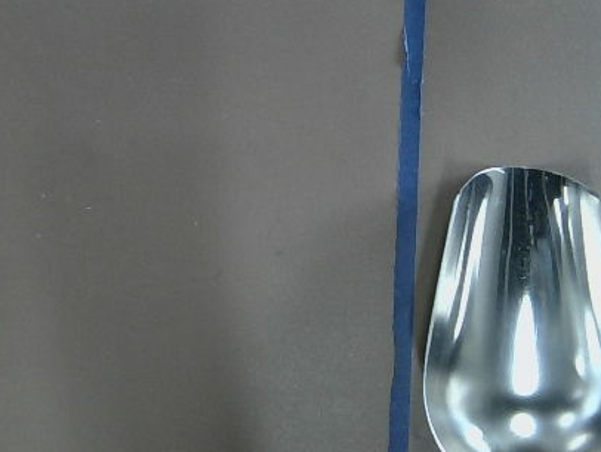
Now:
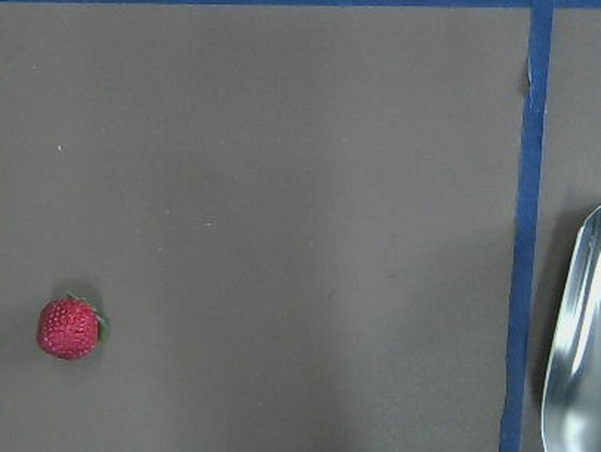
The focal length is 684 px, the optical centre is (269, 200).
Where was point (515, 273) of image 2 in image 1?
[399, 244]
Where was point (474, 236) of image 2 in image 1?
[358, 208]
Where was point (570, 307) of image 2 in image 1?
[449, 274]
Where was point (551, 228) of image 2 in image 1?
[432, 198]
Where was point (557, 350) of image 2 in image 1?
[437, 317]
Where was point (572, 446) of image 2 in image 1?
[456, 411]
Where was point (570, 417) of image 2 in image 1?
[453, 382]
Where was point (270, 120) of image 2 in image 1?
[147, 97]
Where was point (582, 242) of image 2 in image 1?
[459, 210]
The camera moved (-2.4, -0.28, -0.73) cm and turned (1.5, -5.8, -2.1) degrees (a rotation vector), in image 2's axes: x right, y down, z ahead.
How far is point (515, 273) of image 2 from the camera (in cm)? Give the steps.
Same point in image 1: (399, 244)
Lens distortion: small
Corrected for the turn = (399, 244) rotated by (-1.5, 5.8, 2.1) degrees = (471, 270)
Shift in x = 471 − 515 = -44 px
Pixels from centre = 471 − 269 = 202 px
Depth = (focal length × move right − pixels from centre × move ahead) / shift = (684 × (-2.4) − 202 × (-0.73)) / (-44) = (-1641.6 − (-147.46)) / (-44) = -1494.14 / (-44) = 34.0 cm
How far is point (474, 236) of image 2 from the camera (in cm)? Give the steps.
Same point in image 1: (358, 208)
Lens distortion: small
Corrected for the turn = (358, 208) rotated by (-1.5, 5.8, 2.1) degrees = (429, 231)
Shift in x = 429 − 474 = -45 px
Pixels from centre = 429 − 269 = 160 px
Depth = (focal length × move right − pixels from centre × move ahead) / shift = (684 × (-2.4) − 160 × (-0.73)) / (-45) = (-1641.6 − (-116.8)) / (-45) = -1524.8 / (-45) = 33.9 cm
